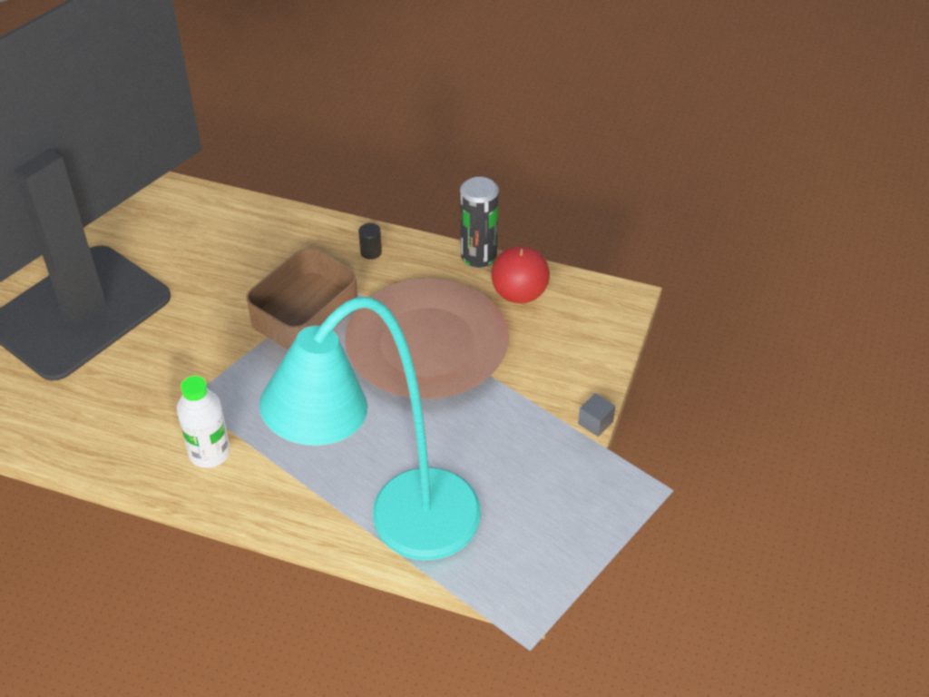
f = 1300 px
(1) How far does the camera sit from point (404, 683)?
A) 3.8 feet
B) 1.9 feet
C) 0.9 feet
D) 7.7 feet
Solution: D) 7.7 feet
(2) How far does the camera sit from the bottle at (202, 424)?
A) 5.2 feet
B) 2.4 feet
C) 11.3 feet
Solution: A) 5.2 feet
(3) How far does the camera sit from the cube at (596, 415)?
A) 5.4 feet
B) 3.0 feet
Solution: A) 5.4 feet
(4) How far does the camera sit from point (489, 360)?
A) 10.9 feet
B) 5.7 feet
Solution: B) 5.7 feet
(5) How far does the camera sit from point (293, 579)?
A) 8.1 feet
B) 17.2 feet
Solution: A) 8.1 feet
